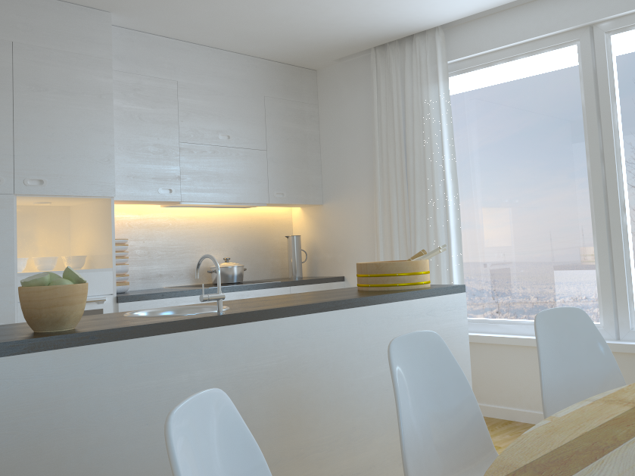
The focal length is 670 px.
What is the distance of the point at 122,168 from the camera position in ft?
14.2

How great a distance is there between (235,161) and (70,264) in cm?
143

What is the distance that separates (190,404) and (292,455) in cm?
145

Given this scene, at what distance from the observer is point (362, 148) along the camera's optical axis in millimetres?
5304

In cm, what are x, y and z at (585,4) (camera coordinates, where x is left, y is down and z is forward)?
(-164, -142, 400)

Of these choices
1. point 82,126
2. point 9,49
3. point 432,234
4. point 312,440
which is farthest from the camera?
point 432,234

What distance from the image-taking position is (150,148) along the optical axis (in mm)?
4479

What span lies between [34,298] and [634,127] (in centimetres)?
342

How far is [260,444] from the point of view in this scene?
2470 millimetres

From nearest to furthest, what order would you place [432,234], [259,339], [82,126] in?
[259,339] < [82,126] < [432,234]

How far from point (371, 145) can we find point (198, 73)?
4.71ft

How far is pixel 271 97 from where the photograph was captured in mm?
5272

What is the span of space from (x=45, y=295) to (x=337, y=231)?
11.9 ft

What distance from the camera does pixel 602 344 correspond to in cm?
255

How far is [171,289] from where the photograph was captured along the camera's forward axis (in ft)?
15.2

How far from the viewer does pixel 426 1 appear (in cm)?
417

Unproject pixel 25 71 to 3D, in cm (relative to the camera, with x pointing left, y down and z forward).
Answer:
(164, -93, 371)

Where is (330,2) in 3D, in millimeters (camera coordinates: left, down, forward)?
(-80, -1470, 4103)

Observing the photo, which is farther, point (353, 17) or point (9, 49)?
point (353, 17)

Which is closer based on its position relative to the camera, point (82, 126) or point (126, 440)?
point (126, 440)

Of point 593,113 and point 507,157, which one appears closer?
point 593,113

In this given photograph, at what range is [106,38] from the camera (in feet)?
13.3

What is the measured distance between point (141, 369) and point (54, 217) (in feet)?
8.49
